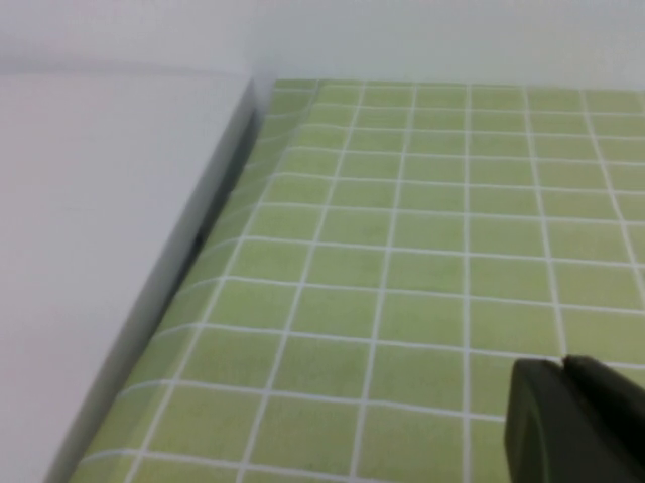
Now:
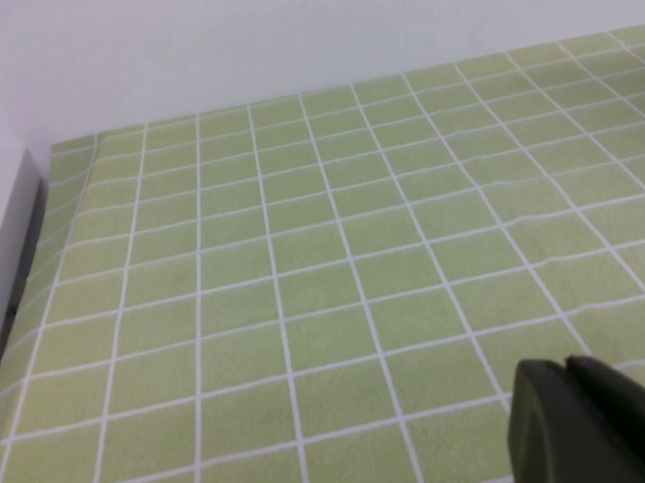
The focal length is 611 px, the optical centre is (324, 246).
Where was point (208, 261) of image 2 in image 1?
[402, 221]
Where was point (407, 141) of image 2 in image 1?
[634, 159]
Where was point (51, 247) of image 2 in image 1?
[260, 170]
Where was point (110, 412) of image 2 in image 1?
[291, 328]
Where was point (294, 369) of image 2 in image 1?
[472, 346]
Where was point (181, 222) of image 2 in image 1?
[382, 180]
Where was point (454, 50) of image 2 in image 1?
out of view
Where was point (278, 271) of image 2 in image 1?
[471, 250]
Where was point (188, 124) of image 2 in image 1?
[406, 90]
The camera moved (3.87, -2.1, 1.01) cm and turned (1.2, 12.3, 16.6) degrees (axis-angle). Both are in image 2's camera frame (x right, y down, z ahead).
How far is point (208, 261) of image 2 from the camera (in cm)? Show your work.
Same point in image 1: (402, 221)
Lens distortion: small
With the camera's turn undone = (402, 221) rotated by (-1.2, -12.3, -16.6) degrees = (264, 231)
Disparity in x = 264 − 208 = 56 px
Pixels from centre = 264 − 324 = -60 px
Depth = (focal length × move right − pixels from centre × move ahead) ÷ disparity = (611 × 3.87 − (-60) × 1.01) ÷ 56 = (2364.57 − (-60.6)) ÷ 56 = 2425.17 ÷ 56 = 43.3 cm
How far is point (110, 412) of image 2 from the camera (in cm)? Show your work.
Same point in image 1: (291, 328)
Lens distortion: small
With the camera's turn undone = (291, 328) rotated by (-1.2, -12.3, -16.6) degrees = (185, 369)
Disparity in x = 185 − 110 = 75 px
Pixels from centre = 185 − 324 = -139 px
Depth = (focal length × move right − pixels from centre × move ahead) ÷ disparity = (611 × 3.87 − (-139) × 1.01) ÷ 75 = (2364.57 − (-140.39)) ÷ 75 = 2504.96 ÷ 75 = 33.4 cm
